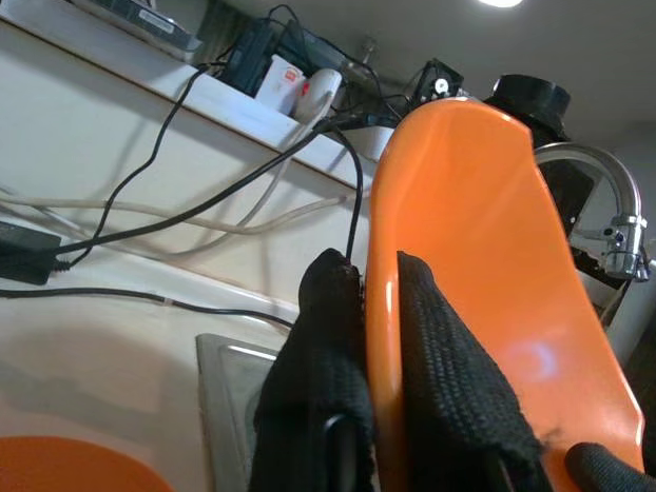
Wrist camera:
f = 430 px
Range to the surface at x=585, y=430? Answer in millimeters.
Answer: Depth: 203 mm.
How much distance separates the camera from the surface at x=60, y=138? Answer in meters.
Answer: Looks like 0.415 m.
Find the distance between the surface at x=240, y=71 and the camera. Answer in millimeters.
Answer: I'd estimate 494 mm.
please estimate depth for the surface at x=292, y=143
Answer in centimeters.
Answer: About 45.1 cm.
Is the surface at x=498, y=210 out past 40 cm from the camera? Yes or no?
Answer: No.
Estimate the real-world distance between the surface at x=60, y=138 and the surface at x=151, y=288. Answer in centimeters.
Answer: roughly 17.6 cm
